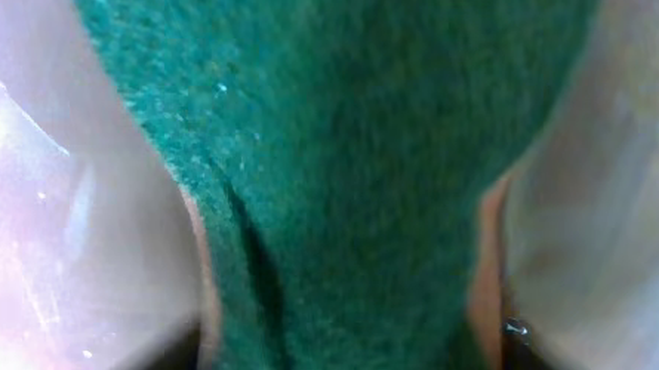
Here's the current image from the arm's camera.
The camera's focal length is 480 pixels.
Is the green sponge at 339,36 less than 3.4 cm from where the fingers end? no
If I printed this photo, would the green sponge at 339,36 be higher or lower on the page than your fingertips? higher
